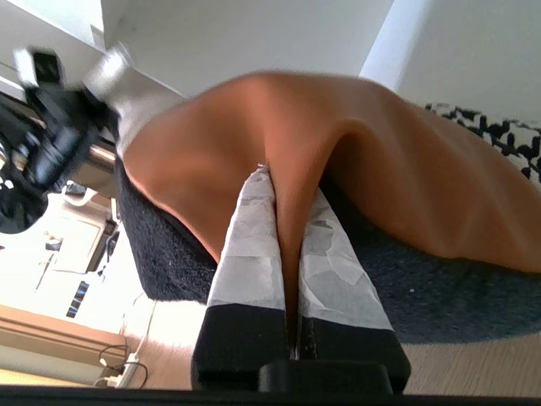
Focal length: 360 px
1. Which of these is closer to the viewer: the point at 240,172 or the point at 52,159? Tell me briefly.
Pretty sure it's the point at 240,172.
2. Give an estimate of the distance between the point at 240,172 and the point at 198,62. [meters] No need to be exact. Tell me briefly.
~0.48 metres
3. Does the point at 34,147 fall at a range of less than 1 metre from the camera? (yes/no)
Yes.
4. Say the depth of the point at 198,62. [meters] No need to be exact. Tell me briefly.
The camera is 0.59 metres from the point at 198,62.
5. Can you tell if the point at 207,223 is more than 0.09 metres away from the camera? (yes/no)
Yes.
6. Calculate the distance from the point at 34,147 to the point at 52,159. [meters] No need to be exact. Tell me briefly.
roughly 0.03 metres
